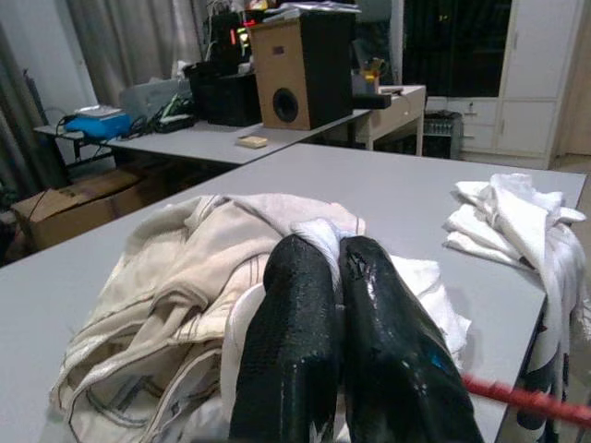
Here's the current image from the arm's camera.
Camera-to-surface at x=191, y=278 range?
I'd say 29.8 cm.
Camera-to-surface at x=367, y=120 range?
I'd say 142.4 cm.
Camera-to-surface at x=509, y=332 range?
I'd say 37.4 cm.
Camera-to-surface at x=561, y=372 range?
I'd say 44.5 cm.
